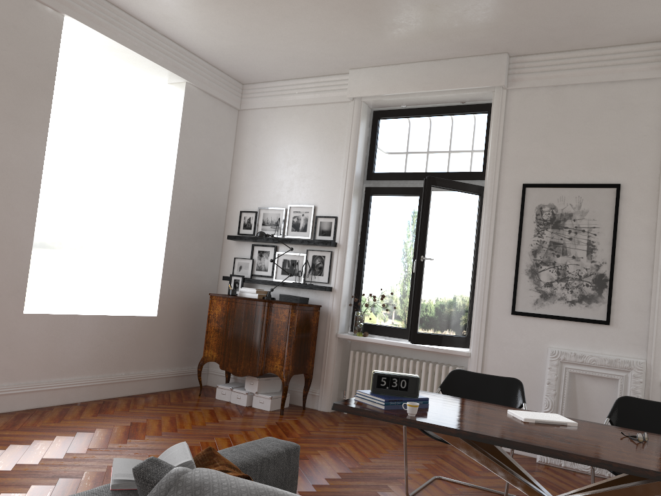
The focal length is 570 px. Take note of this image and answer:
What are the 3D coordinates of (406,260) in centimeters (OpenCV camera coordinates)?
(87, 0, 660)

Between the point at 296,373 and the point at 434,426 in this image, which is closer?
the point at 434,426

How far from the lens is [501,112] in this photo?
5.95 metres

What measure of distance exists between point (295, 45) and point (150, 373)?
4022mm

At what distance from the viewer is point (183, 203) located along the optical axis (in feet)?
22.5

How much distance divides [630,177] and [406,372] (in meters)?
2.99

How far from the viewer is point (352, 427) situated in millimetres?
5905

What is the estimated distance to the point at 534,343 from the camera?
5.58 m

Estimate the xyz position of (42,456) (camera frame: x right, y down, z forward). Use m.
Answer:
(-2.02, 1.37, 4.02)

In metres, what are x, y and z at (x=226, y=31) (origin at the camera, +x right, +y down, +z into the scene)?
(-1.10, -2.43, 6.09)

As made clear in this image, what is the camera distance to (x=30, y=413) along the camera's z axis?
5.11 metres

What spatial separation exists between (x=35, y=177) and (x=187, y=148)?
202 centimetres

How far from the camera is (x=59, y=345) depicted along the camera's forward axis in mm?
5509

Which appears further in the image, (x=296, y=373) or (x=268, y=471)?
(x=296, y=373)

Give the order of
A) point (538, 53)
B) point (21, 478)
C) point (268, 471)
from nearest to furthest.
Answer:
point (268, 471), point (21, 478), point (538, 53)

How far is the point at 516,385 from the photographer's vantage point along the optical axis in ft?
13.9

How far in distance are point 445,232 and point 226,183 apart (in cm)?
306

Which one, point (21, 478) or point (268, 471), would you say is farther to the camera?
point (21, 478)

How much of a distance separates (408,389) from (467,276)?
3.11 meters

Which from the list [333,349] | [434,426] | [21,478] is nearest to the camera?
[434,426]

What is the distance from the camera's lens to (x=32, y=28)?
507 centimetres

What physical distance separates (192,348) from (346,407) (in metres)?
4.44

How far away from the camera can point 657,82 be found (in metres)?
5.31
